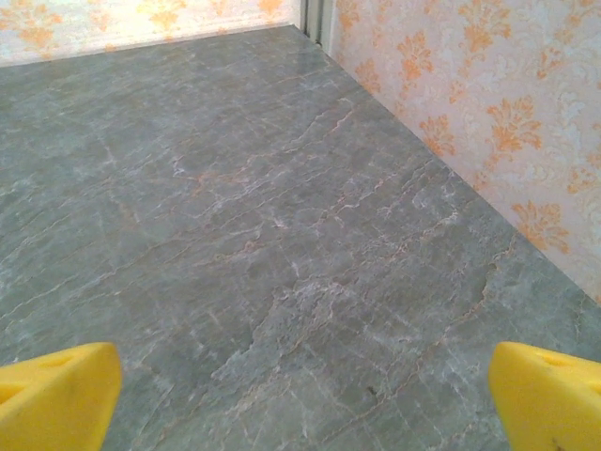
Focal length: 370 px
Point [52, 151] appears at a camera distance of 32 cm.
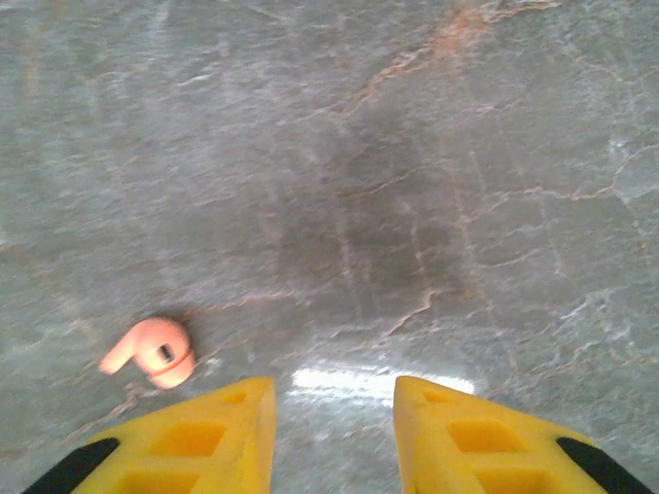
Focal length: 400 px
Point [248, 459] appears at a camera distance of 7 cm.
